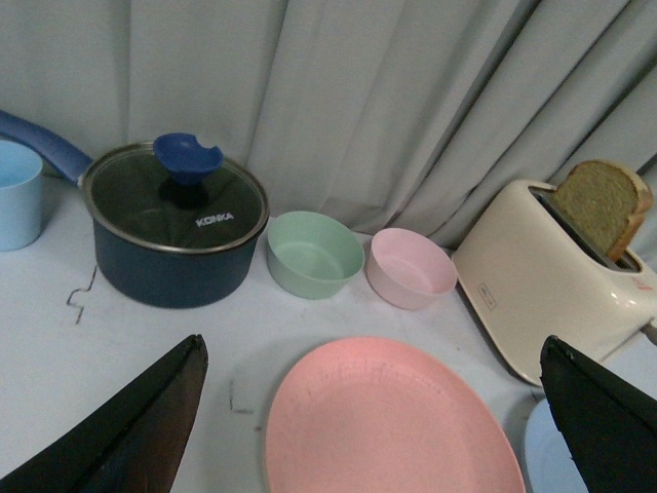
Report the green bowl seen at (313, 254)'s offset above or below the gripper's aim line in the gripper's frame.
In the gripper's frame, the vertical correction needed to align with the green bowl seen at (313, 254) is 19.6 cm down.
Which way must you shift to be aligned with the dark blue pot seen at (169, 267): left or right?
Left, as far as I can tell.
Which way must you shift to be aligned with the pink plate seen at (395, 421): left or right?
Right, as far as I can tell.
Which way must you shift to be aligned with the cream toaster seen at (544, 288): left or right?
Right, as far as I can tell.
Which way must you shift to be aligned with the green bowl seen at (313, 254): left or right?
Left, as far as I can tell.
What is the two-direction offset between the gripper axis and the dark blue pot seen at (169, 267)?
Move 14.5 cm to the left and 11.8 cm down.
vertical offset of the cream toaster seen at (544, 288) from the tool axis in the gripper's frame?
The up/down move of the end effector in its own frame that lines it up with the cream toaster seen at (544, 288) is 18.9 cm down.
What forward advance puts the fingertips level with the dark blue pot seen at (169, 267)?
22.1 cm along the approach axis.
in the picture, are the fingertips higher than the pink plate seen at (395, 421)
Yes.
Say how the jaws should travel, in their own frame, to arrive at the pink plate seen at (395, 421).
Using the gripper's own axes, the move from the fingertips to the pink plate seen at (395, 421) is 5.4 cm to the right, 25.9 cm down and 17.4 cm forward.
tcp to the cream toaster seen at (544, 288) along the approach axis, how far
Roughly 29.0 cm ahead of the tips.
